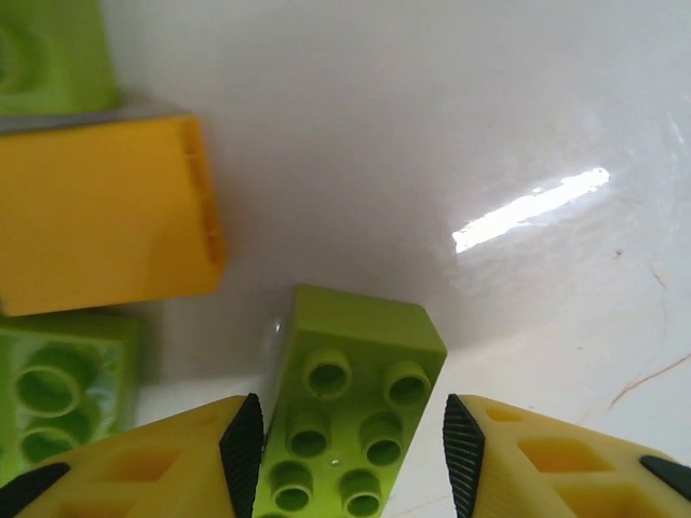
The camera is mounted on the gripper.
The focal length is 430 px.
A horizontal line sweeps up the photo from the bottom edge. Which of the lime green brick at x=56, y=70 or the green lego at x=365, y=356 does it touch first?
the green lego
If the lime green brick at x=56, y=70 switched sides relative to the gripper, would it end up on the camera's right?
yes
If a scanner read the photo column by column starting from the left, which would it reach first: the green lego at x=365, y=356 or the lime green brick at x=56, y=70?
the lime green brick
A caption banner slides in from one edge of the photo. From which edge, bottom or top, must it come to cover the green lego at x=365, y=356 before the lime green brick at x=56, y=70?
bottom
